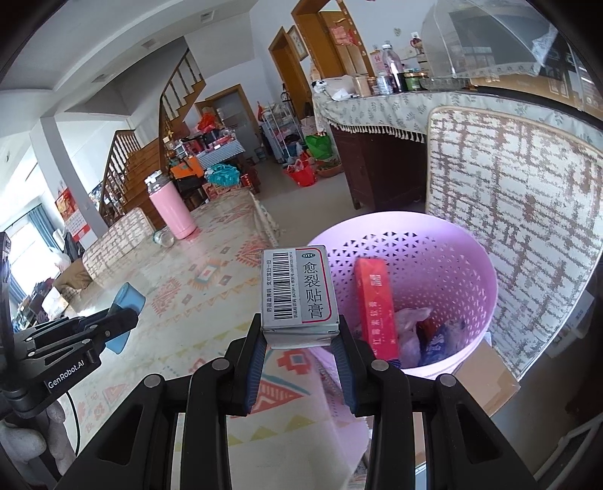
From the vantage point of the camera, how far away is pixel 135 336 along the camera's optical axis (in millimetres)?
299

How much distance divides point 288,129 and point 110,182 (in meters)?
3.221

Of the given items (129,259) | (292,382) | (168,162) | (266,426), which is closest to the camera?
(266,426)

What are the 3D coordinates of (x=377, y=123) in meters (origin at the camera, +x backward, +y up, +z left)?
(-0.925, 0.657, -0.383)

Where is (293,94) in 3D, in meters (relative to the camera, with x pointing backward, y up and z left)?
(-3.086, 2.703, 0.058)

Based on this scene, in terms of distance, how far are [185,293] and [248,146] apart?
4.860 m

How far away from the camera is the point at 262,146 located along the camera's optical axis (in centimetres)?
427.0

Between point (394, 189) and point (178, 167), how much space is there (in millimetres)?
2372

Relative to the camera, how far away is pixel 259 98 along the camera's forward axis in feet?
12.799

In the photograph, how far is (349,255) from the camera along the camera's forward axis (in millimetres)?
310

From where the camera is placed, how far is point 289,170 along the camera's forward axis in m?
2.698

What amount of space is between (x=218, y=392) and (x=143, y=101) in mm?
6131

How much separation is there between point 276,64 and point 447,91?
3.552 m

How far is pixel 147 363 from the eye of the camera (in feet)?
0.798

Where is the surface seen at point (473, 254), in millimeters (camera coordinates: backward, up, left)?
(-195, 5, -189)

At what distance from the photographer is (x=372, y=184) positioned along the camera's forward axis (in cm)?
137.4

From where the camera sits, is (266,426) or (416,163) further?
(416,163)

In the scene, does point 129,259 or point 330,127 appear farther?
point 330,127

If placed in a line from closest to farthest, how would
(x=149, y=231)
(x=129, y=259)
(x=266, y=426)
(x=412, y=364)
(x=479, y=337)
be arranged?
(x=479, y=337), (x=266, y=426), (x=412, y=364), (x=129, y=259), (x=149, y=231)

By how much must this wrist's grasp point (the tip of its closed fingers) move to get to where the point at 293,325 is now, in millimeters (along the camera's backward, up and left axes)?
(34, 9, 3)

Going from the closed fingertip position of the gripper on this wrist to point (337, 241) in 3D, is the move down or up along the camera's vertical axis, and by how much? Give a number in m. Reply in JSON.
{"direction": "up", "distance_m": 0.061}

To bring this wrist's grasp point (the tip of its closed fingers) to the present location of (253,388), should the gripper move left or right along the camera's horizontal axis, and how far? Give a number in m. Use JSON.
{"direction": "left", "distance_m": 0.017}

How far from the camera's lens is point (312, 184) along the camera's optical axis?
259.7cm

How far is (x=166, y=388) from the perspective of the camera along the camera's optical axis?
6.4 cm

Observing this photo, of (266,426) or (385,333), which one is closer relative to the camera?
(266,426)

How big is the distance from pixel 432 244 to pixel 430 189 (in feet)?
0.863

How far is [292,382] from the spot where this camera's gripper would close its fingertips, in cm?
8.0
